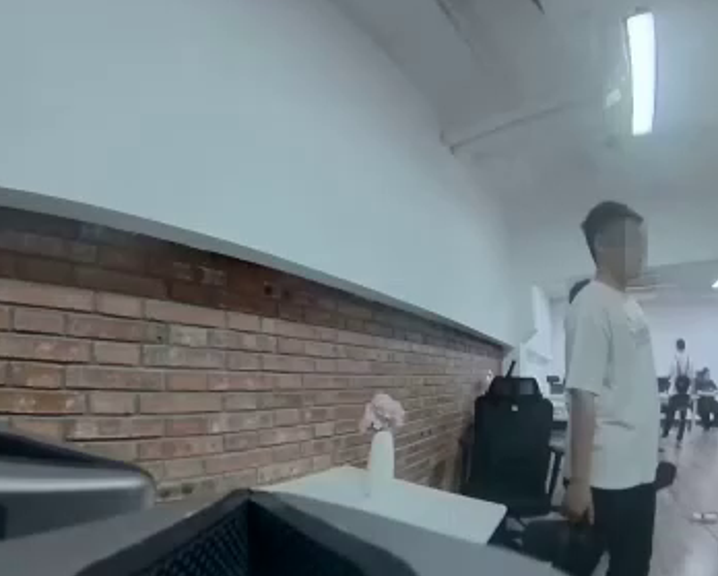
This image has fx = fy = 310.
[request] Assess if the spot at pixel [157, 75] is at a larger distance from the camera than the spot at pixel [343, 288].
[reply] no
[request] Which one is less deep in the scene, the spot at pixel [135, 349] or the spot at pixel [349, 250]?
[reply] the spot at pixel [135, 349]
[request] Work out whether the spot at pixel [283, 120] or the spot at pixel [271, 473] is the more distant one.
[reply] the spot at pixel [283, 120]
[request] Estimate how far the spot at pixel [343, 288] lies from the spot at pixel [409, 143] in the physical scene.
[reply] ~105.6 cm
